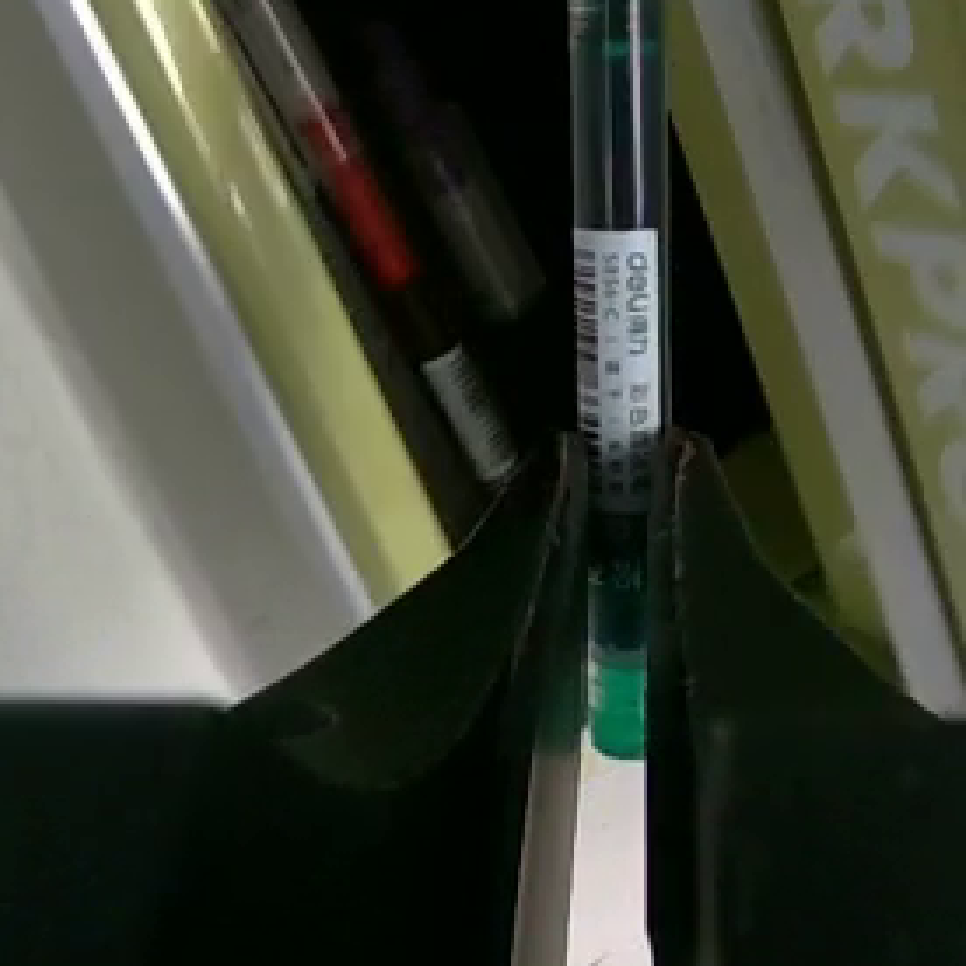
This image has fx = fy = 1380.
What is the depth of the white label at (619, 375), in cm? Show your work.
Physical size ≈ 2.7 cm
Edge pixels: (616, 231), (622, 508)
Apparent size = √((622 - 616)² + (508 - 231)²) = 277 px
Distance = focal length × physical size / apparent size = 1380 × 2.7 / 277 = 13.5 cm
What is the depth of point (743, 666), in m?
0.084
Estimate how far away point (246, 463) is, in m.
0.287
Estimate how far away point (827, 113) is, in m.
0.168
